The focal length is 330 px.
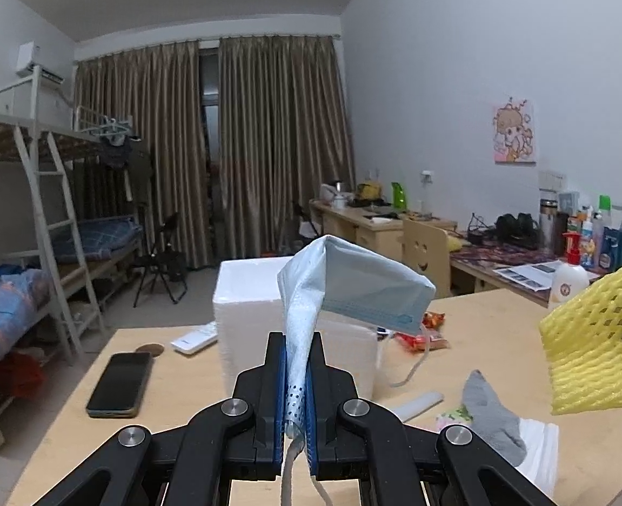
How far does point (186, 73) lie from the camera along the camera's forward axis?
323.0 cm

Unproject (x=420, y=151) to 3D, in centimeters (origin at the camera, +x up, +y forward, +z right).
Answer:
(73.4, 226.7, 80.3)

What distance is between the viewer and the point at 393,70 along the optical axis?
96.55 inches

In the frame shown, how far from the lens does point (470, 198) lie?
1.758 m

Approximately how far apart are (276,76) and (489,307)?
3588mm

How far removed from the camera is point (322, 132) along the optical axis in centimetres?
366.8

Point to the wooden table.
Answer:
[161,426]

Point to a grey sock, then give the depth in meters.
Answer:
(490, 407), 0.332 meters

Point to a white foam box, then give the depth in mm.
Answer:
[269, 312], 328 mm

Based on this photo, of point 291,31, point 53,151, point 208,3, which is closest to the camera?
point 53,151

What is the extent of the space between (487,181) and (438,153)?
533 mm

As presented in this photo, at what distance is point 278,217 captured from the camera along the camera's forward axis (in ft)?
12.234

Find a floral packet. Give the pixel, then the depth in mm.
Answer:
(453,418), 341 mm

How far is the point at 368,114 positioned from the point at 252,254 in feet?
6.500

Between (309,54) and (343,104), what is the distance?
73.6cm

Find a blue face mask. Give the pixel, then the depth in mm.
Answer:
(361, 293), 178 mm

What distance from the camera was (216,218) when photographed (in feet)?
12.526

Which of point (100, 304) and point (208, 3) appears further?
point (208, 3)

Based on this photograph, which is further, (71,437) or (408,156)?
(408,156)

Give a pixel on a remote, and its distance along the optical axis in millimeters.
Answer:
[196, 343], 524 millimeters

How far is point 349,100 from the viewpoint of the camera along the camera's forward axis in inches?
141.06

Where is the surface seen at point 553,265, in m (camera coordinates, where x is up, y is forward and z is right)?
(-0.040, 0.910, 0.822)

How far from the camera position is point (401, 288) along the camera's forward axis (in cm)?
18.6
